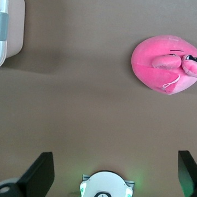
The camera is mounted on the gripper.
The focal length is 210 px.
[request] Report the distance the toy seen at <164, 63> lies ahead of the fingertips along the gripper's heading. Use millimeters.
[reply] 290 millimeters
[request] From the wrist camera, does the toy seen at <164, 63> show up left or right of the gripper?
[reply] Right
